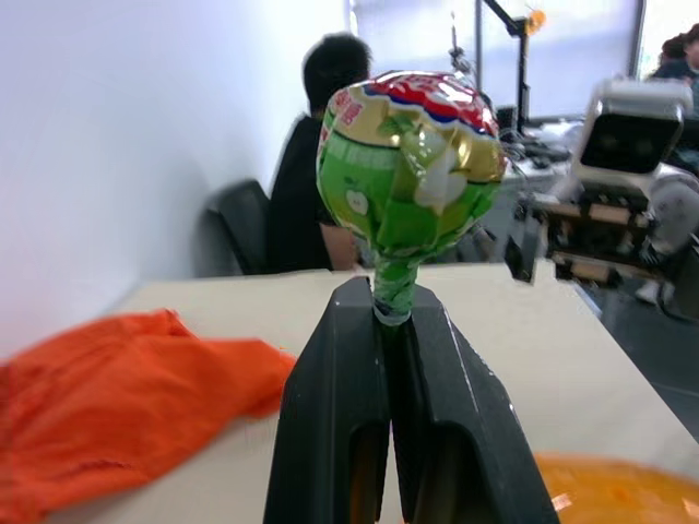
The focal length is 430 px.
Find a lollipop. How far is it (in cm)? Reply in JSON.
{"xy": [411, 163], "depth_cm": 6.5}
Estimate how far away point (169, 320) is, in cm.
62.6
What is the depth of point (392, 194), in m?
0.066
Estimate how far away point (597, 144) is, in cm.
24.6
